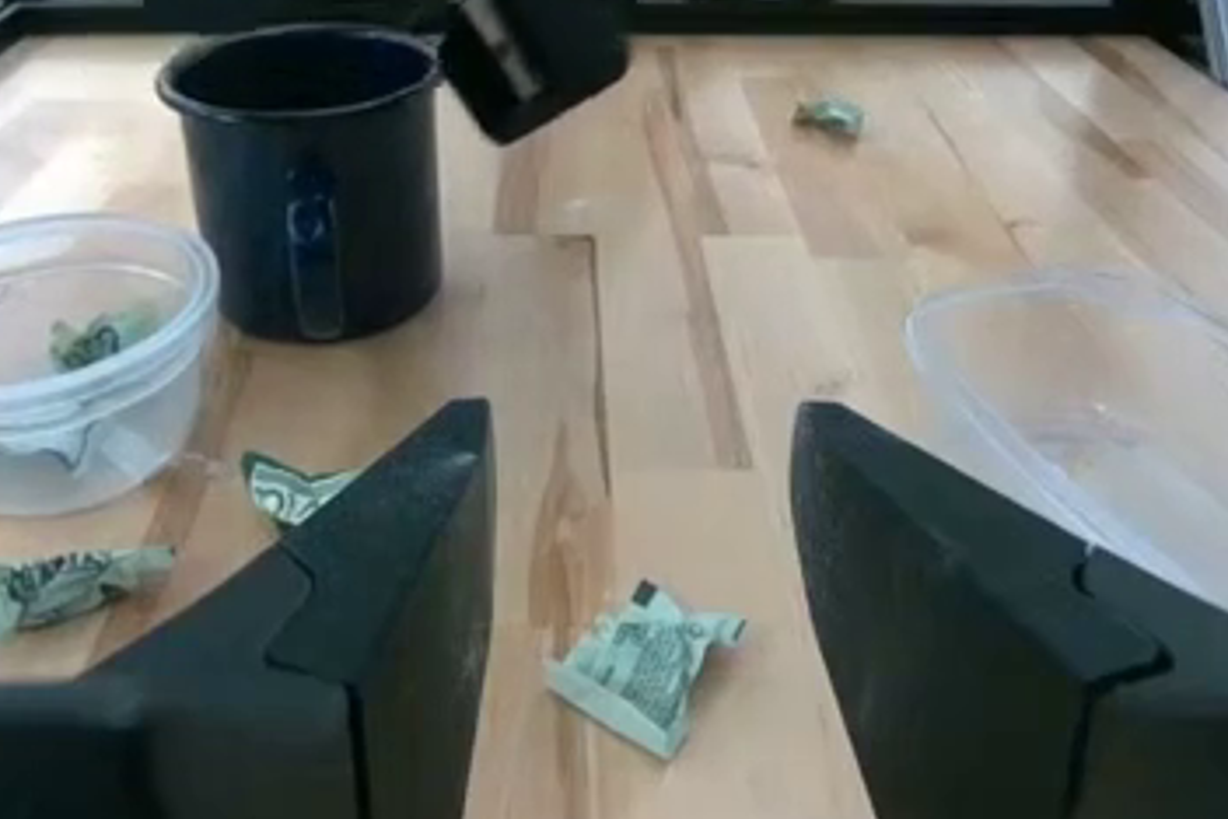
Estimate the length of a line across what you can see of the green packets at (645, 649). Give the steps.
Actual size ≈ 3.8 cm
Edges: (603, 726), (675, 597)
Apparent size = sqrt((675 - 603)^2 + (726 - 597)^2) = 148 px
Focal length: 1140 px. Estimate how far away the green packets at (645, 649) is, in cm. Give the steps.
Depth = focal length * actual size / apparent size = 1140 * 3.8 / 148 = 29.3 cm
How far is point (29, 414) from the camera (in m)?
0.32
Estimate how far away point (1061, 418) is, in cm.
37.7
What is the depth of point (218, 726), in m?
0.04
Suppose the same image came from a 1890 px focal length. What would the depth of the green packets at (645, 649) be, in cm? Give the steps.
Depth = focal length * actual size / apparent size = 1890 * 3.8 / 148 = 48.5 cm
